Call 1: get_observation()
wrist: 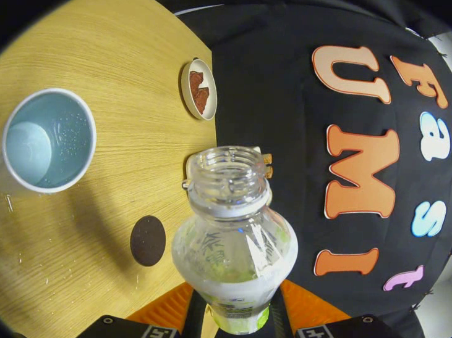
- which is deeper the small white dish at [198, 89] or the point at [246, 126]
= point at [246, 126]
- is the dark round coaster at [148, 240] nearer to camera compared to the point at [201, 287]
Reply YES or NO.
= NO
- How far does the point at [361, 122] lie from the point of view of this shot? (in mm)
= 581
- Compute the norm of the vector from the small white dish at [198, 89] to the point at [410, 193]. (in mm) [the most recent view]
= 858
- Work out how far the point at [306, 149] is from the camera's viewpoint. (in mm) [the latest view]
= 644
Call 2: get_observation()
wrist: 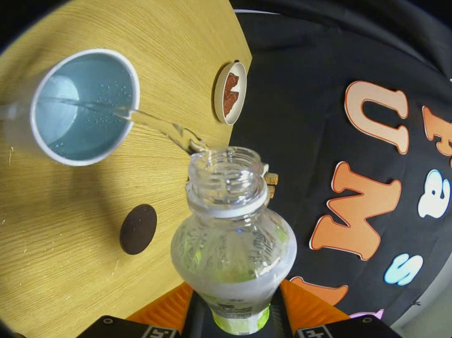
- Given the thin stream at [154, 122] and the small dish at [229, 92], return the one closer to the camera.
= thin stream
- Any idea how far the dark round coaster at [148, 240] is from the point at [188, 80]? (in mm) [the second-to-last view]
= 435
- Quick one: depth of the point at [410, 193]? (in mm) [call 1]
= 529
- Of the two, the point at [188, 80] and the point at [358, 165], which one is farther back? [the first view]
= point at [358, 165]
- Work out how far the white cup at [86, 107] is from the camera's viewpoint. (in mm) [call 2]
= 135
